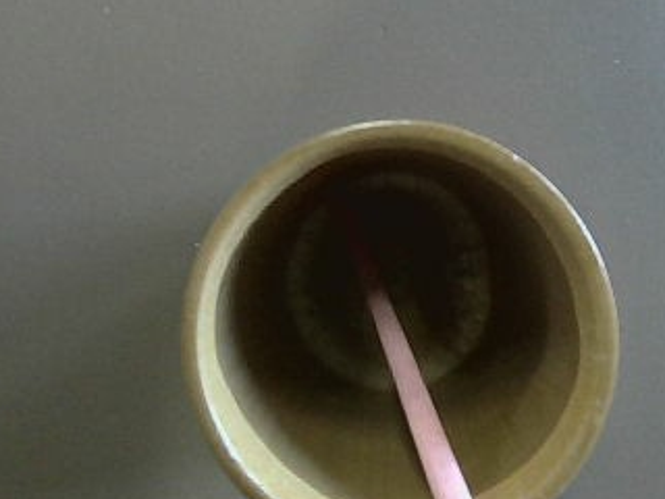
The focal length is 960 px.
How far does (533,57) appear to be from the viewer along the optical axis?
0.307 metres

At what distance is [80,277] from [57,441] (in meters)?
0.053

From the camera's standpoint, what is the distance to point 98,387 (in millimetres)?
318

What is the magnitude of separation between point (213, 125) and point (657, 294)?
0.506ft

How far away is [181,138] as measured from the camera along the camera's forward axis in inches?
12.30

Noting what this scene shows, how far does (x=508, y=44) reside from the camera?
307 mm

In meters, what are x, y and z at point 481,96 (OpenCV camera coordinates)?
(0.048, -0.050, 0.308)

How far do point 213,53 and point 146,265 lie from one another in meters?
0.072

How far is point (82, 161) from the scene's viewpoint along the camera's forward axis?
31.4cm

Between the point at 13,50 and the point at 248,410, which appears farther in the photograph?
the point at 13,50

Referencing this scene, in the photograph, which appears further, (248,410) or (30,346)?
(30,346)

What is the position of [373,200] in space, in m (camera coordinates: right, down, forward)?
(0.013, -0.016, 0.304)

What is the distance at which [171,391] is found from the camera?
0.317 metres

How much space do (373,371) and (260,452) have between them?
11.7cm

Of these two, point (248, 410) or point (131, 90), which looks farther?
point (131, 90)

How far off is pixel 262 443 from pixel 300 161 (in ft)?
0.183

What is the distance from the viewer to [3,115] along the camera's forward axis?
0.314m

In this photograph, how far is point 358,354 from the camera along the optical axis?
30.5 centimetres

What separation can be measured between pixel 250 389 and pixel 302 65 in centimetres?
13.1

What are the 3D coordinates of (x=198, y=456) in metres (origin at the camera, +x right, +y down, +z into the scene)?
(-0.043, 0.066, 0.318)

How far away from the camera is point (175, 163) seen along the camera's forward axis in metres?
0.313
